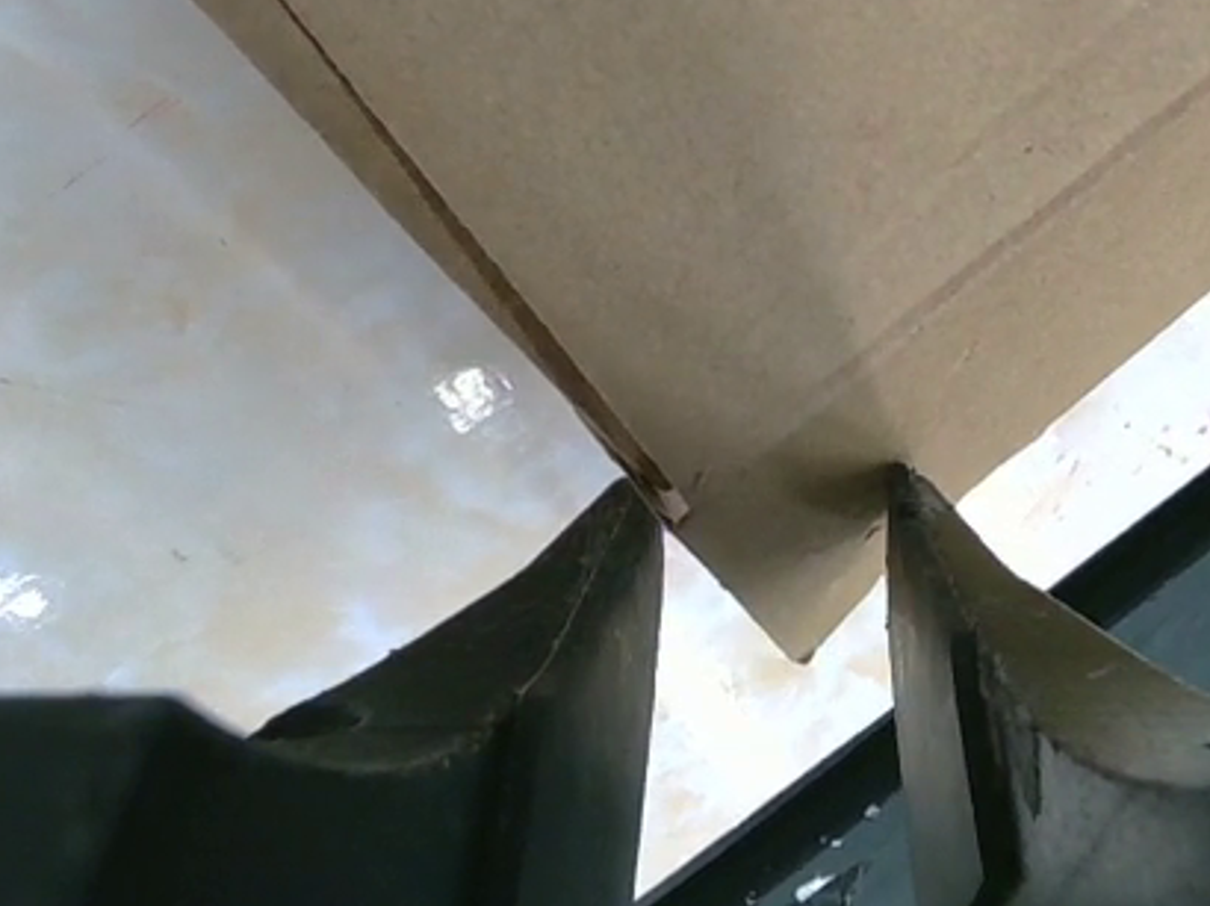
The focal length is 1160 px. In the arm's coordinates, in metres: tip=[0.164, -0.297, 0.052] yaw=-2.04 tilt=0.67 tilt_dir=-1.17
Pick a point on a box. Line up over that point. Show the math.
Box: at (830, 30)
Spot straight below the gripper: (659, 393)
Offset right in the picture ≈ -0.003 m
Offset up in the picture ≈ 0.061 m
Picture right, in the arm's axes = (cos(yaw), sin(yaw)) = (cos(-2.04), sin(-2.04)) = (-0.452, -0.892)
Picture up, in the arm's axes = (-sin(yaw), cos(yaw)) = (0.892, -0.452)
Move = offset right * picture right + offset up * picture up = -0.003 * (-0.452, -0.892) + 0.061 * (0.892, -0.452) = (0.056, -0.025) m
Target = tip + move = (0.164, -0.297) + (0.056, -0.025) = (0.220, -0.322) m
Distance to move = sqrt(0.056^2 + (-0.025)^2) = 0.061 m
Lined up before the move (within 0.02 m)? 0.061 >= 0.02, so no
